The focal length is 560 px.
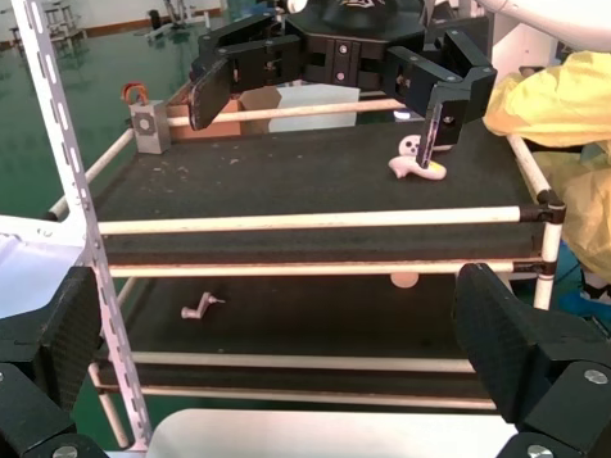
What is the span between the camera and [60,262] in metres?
0.611

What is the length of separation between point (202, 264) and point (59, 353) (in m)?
1.062

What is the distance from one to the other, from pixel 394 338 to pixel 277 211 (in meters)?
0.456

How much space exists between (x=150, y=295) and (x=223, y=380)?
1.261 ft

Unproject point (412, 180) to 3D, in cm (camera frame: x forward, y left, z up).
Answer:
(132.4, -24.0, 11.1)

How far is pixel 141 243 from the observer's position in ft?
3.888

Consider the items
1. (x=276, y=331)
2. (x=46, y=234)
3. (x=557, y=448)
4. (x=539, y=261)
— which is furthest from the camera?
(x=276, y=331)

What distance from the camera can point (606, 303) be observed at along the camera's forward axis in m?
1.799

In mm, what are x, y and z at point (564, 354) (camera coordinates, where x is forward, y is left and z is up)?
(118, -52, -26)

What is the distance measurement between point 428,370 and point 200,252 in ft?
1.946

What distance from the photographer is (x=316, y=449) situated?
0.723 metres

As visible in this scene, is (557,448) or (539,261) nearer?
(557,448)

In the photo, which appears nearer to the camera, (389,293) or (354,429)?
(354,429)

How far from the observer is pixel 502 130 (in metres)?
1.368

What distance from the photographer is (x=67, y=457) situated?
0.079 meters

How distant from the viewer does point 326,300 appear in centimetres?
156.0

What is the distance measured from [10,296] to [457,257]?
813mm

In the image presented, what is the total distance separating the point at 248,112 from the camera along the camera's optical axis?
1.712m

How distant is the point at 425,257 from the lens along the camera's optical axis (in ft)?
3.655

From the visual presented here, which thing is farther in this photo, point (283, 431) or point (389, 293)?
point (389, 293)

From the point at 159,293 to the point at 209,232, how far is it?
514 mm

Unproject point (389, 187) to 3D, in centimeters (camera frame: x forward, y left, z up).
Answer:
(130.3, -18.5, 9.2)

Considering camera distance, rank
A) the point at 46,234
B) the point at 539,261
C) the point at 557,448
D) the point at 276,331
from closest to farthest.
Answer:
the point at 557,448 < the point at 46,234 < the point at 539,261 < the point at 276,331
